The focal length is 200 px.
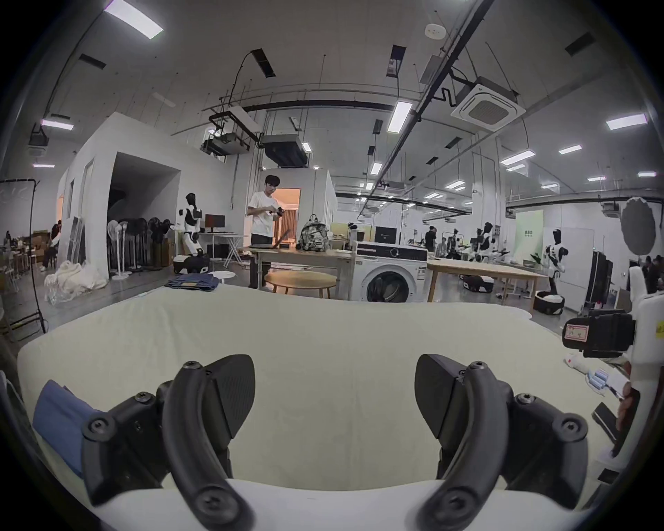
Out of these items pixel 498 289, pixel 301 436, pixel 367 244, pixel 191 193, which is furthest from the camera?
pixel 498 289

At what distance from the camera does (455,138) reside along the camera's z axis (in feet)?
18.059

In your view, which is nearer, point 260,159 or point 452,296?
point 452,296

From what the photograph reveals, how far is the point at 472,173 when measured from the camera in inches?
229.87

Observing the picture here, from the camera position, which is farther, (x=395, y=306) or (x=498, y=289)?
(x=498, y=289)

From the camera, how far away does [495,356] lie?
45.7 centimetres

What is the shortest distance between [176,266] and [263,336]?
3.608 meters

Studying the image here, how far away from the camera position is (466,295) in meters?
3.585

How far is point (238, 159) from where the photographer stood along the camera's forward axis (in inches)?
211.80

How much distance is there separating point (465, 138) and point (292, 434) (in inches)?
342.07

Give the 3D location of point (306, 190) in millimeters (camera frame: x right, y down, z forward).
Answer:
(-852, -2519, 6208)

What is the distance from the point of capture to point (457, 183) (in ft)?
20.294

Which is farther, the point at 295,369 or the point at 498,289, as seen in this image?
the point at 498,289

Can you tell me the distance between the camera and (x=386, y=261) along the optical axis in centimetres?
147.0

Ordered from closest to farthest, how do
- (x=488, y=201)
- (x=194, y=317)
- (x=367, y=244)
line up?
(x=194, y=317) → (x=367, y=244) → (x=488, y=201)

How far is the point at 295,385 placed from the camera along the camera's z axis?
1.237 feet

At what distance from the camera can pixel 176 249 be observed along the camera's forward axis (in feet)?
12.543

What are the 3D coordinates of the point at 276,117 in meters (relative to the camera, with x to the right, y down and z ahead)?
(-1.940, -5.227, 5.448)

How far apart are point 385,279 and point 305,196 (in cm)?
542.3

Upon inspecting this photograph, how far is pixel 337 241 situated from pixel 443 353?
6.202m

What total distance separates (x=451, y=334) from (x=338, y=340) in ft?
1.439

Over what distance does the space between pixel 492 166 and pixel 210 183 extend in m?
9.153

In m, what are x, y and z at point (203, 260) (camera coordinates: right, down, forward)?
(-2.400, -0.104, 3.189)
